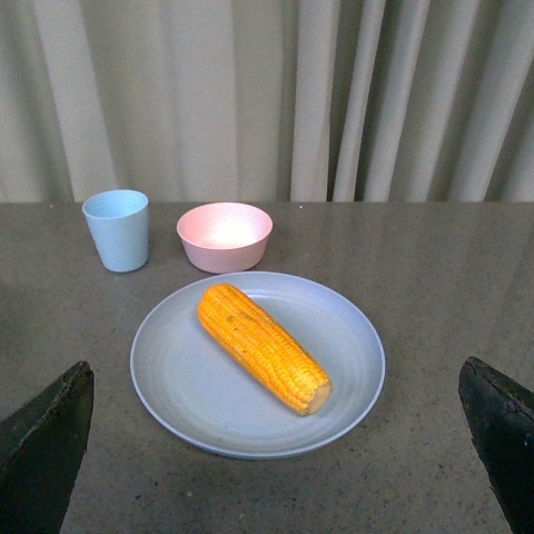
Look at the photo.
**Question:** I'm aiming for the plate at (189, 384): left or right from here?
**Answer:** left

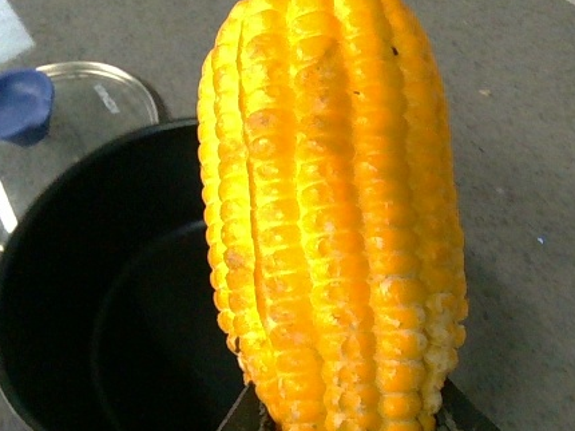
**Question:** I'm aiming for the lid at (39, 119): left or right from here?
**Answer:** left

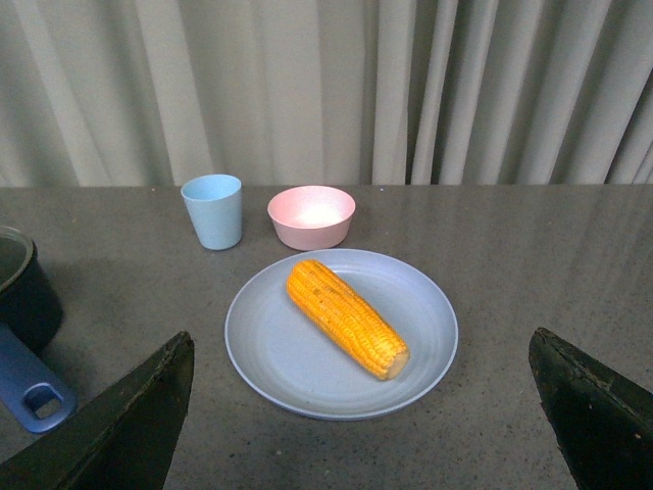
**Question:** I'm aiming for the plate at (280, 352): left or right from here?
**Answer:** left

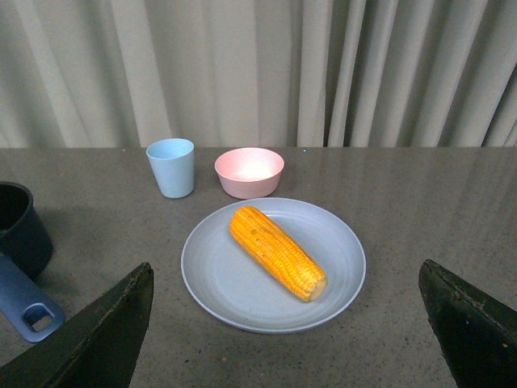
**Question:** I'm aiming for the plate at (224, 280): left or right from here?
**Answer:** left

